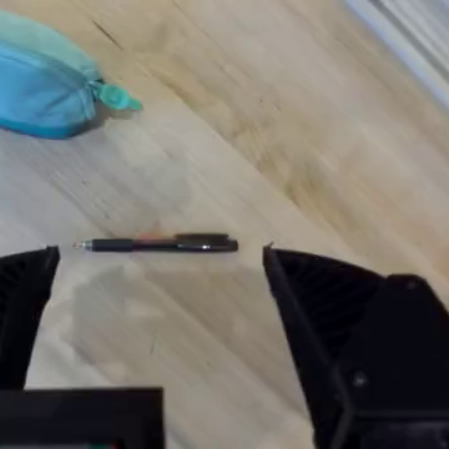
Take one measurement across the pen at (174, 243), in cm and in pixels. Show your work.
Real size: about 13.8 cm
Edges: (79, 243), (237, 243)
Apparent size = 237 - 79 = 158 px
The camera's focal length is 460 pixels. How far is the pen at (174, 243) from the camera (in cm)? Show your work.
Depth = focal length * real size / apparent size = 460 * 13.8 / 158 = 40.2 cm
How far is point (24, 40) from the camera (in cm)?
33.1
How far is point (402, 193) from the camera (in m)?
0.422
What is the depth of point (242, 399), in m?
0.399
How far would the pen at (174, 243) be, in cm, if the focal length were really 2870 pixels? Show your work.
Depth = focal length * real size / apparent size = 2870 * 13.8 / 158 = 250.7 cm
